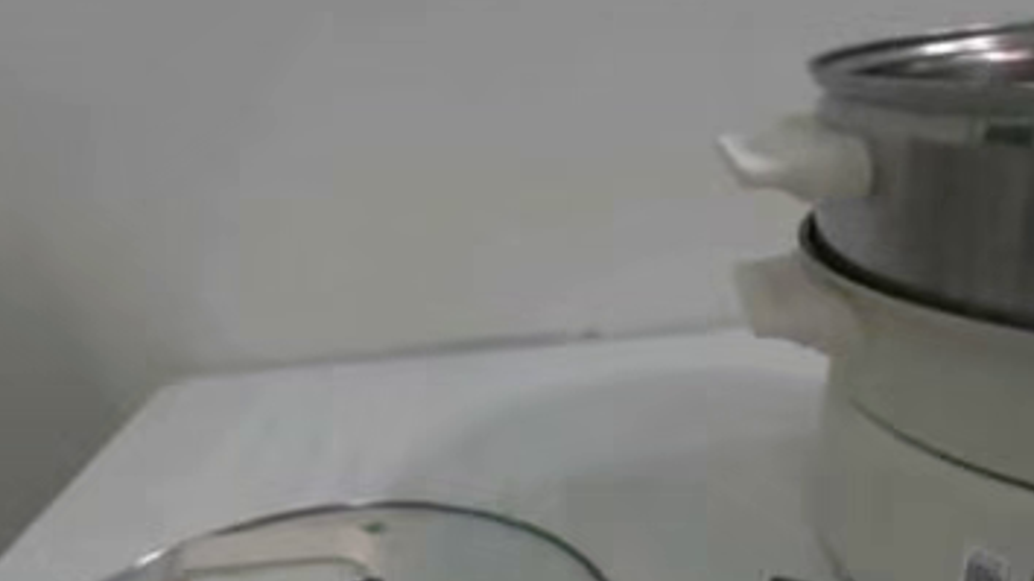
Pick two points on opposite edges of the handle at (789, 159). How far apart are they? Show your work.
True size ≈ 5.0 cm
Edges: (725, 159), (868, 159)
Apparent size = 868 − 725 = 143 px
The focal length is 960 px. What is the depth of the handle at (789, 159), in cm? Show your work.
Distance from the camera = focal length × true size ÷ apparent size = 960 × 5.0 ÷ 143 = 33.6 cm
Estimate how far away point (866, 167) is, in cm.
33.4
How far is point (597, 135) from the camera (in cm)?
69.4
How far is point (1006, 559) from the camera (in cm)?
32.3
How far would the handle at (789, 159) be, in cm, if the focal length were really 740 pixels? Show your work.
Distance from the camera = focal length × true size ÷ apparent size = 740 × 5.0 ÷ 143 = 25.9 cm
